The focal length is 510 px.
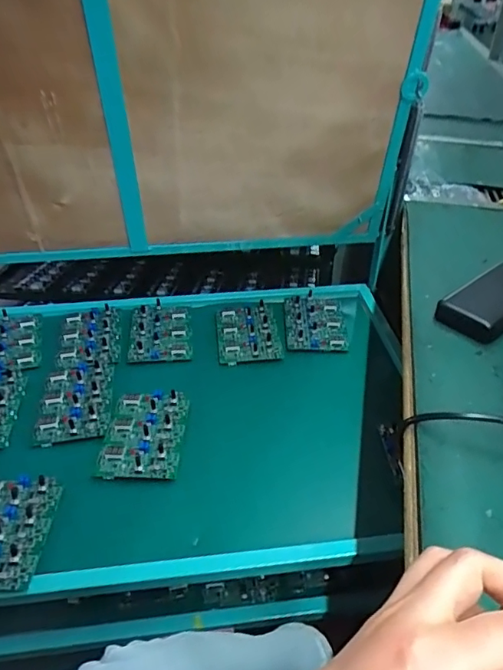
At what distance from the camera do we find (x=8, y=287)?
125.6 cm

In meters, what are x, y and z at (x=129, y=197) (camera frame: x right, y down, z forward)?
(-0.190, -0.213, 0.789)

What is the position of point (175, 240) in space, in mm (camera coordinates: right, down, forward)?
(-132, -166, 890)

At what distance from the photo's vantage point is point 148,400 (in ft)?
2.407

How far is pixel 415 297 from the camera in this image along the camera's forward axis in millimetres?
646

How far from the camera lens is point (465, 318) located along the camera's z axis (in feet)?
1.909

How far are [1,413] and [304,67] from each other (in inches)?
26.93

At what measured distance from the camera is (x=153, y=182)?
77.1cm

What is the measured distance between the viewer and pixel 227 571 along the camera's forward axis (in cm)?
54.2

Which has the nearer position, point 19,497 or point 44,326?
point 19,497

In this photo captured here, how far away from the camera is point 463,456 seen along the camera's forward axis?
17.63 inches

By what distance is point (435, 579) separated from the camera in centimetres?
23.3

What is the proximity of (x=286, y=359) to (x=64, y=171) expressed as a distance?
442 mm

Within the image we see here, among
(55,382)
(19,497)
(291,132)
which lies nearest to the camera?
(19,497)

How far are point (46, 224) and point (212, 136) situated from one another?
306mm

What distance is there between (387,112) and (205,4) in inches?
12.84

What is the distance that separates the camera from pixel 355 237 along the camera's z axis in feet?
3.001

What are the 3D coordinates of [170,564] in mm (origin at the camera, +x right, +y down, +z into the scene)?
(-87, 246, 545)

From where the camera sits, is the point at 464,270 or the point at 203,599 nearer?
the point at 203,599

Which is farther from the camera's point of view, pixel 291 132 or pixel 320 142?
pixel 291 132

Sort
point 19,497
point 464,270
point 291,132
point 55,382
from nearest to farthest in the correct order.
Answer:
point 19,497 < point 464,270 < point 55,382 < point 291,132

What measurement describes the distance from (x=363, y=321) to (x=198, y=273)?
52.2 centimetres

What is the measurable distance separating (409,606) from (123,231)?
0.736m
